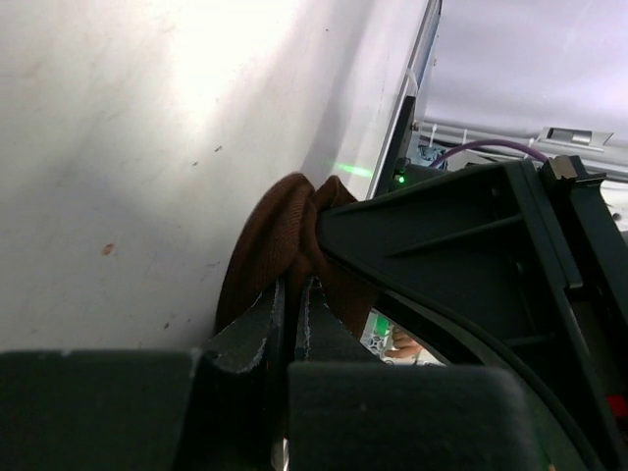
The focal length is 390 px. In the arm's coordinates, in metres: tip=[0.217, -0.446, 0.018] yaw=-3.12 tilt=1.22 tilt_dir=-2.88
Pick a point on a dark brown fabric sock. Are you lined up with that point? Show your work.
Dark brown fabric sock: pixel (278, 244)
Going straight down, the gripper lands at: (297, 283)
Error right in the picture ≈ -0.007 m
Error up in the picture ≈ 0.023 m
Picture right, in the arm's axes = (cos(yaw), sin(yaw)) = (cos(-3.12), sin(-3.12)) = (-1.000, -0.022)
Picture up, in the arm's axes = (-sin(yaw), cos(yaw)) = (0.022, -1.000)
Move = error right × picture right + error up × picture up = -0.007 × (-1.000, -0.022) + 0.023 × (0.022, -1.000) = (0.008, -0.023) m
Target = tip + move = (0.217, -0.446) + (0.008, -0.023) = (0.225, -0.469) m
Distance to move = √(0.008² + (-0.023)²) = 0.024 m
Lined up (within 0.02 m)? 0.024 ≥ 0.02, so no
